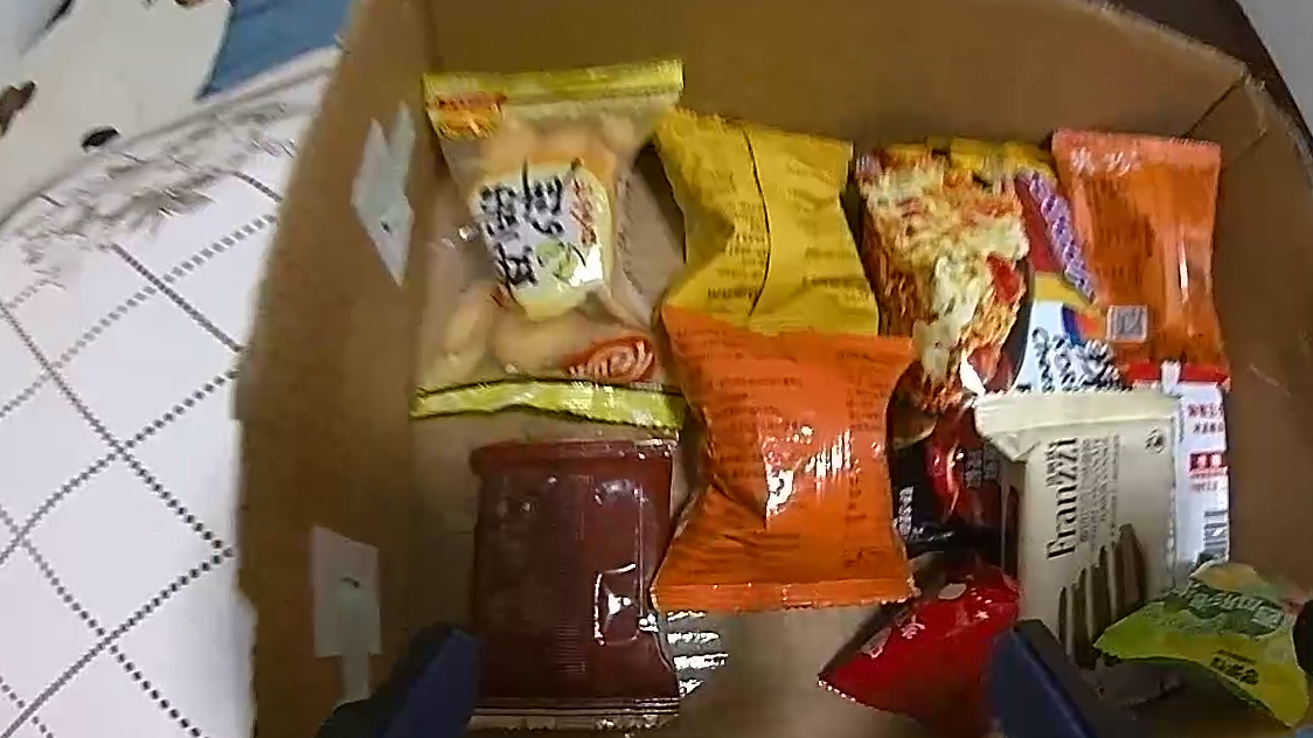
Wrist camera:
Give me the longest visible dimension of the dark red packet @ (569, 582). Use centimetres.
Looks like 8.6 centimetres.
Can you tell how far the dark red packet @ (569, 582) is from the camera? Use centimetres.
20.0 centimetres from the camera.
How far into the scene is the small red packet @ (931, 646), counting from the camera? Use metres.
That's 0.200 metres.
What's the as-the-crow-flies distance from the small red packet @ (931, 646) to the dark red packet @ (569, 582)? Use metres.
About 0.108 metres, straight-line.
